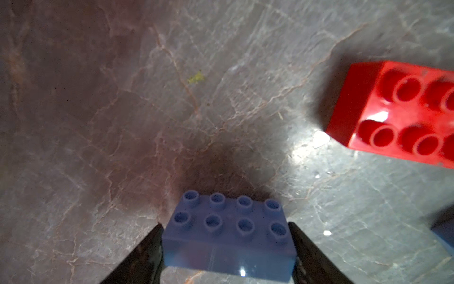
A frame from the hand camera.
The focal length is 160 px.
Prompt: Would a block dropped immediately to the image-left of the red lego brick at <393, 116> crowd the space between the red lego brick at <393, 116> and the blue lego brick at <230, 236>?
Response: yes

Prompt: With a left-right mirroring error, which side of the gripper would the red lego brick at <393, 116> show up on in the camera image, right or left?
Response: left

